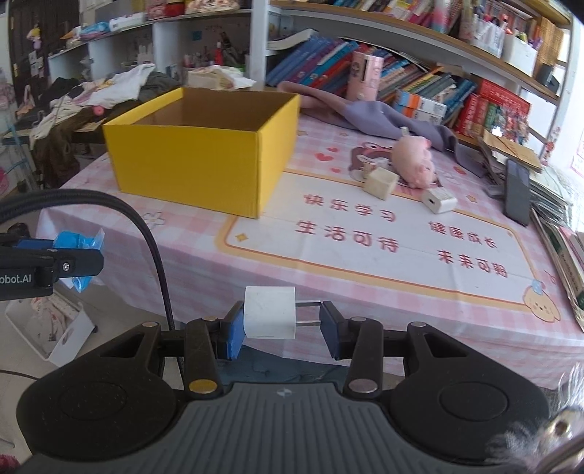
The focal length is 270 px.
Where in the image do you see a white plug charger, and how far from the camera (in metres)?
[269,312], 0.129 metres

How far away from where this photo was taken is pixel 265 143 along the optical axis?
29.4cm

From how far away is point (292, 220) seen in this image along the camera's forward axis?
35.2 centimetres

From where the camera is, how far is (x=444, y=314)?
10.23 inches

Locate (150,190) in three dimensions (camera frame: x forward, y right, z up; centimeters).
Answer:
(35.6, -19.2, 7.6)

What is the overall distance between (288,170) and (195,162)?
184mm

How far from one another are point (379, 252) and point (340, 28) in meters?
0.830

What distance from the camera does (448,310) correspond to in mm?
264

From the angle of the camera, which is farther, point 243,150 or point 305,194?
point 305,194

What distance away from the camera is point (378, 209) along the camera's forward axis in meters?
0.388

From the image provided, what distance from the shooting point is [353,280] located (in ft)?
0.946

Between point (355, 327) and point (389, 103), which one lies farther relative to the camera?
point (389, 103)

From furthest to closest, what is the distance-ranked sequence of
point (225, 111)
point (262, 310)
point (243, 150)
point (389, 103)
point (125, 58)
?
point (125, 58) → point (389, 103) → point (225, 111) → point (243, 150) → point (262, 310)

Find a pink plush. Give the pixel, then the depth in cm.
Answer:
[414,162], 42.3 cm

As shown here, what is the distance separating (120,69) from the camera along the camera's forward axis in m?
0.911

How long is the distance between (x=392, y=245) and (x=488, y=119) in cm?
75.6

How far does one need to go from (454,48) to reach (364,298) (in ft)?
2.620

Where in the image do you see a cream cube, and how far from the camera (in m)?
(380, 182), 0.396 m

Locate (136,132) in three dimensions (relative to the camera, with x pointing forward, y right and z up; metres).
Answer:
(0.292, -0.188, 0.142)

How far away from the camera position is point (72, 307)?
882 mm
